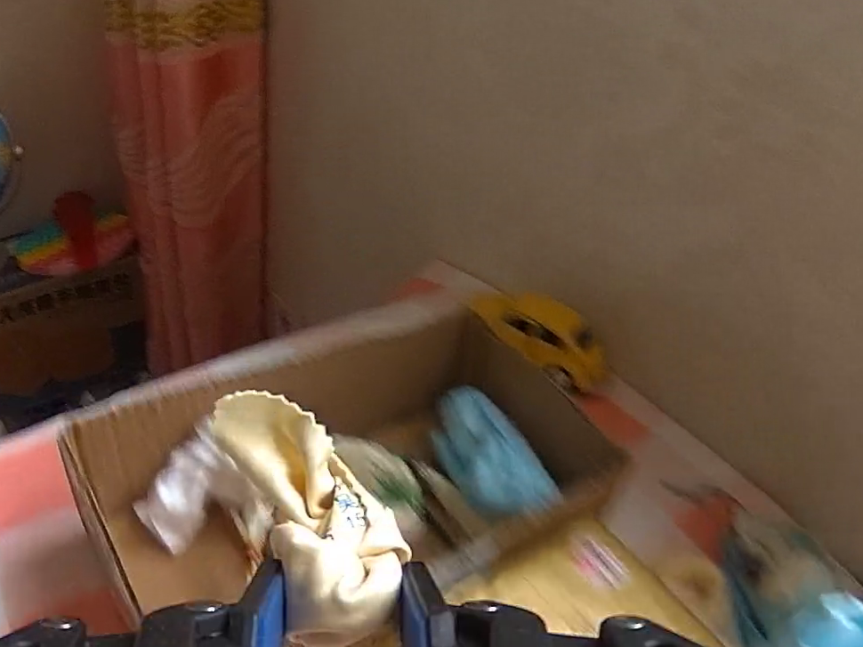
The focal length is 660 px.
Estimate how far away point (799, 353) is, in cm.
32.4
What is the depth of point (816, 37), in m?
0.241
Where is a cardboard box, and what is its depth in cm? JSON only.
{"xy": [28, 341], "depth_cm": 91.5}
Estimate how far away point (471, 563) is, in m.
0.247
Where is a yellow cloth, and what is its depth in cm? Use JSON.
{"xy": [339, 542], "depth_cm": 14.6}
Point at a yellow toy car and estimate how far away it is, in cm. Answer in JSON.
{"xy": [541, 329], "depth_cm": 42.9}
